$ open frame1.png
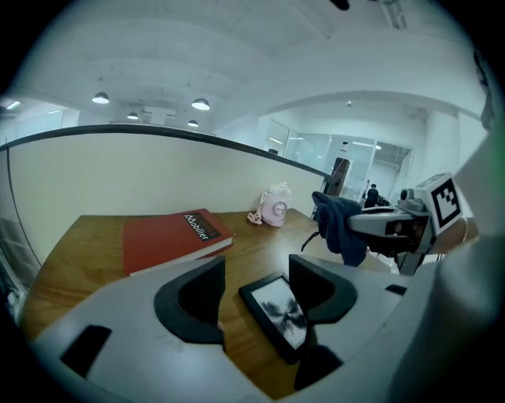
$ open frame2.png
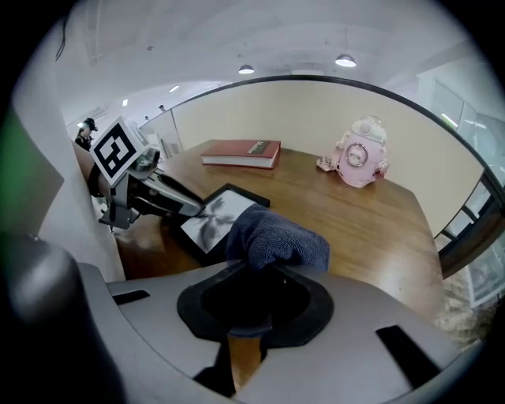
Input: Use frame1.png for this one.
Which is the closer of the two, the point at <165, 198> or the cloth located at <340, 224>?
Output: the cloth located at <340, 224>
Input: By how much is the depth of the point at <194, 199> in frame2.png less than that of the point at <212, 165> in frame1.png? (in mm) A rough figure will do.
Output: 170 mm
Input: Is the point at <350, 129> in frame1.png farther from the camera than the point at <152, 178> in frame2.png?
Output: yes
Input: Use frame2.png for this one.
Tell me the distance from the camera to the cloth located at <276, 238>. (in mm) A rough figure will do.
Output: ~96 mm
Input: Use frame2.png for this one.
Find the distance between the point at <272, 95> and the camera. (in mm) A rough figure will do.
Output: ~350 mm
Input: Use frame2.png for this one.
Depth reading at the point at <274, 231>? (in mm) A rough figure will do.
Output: ~101 mm
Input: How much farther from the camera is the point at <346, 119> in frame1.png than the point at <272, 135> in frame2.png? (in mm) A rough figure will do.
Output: 1901 mm
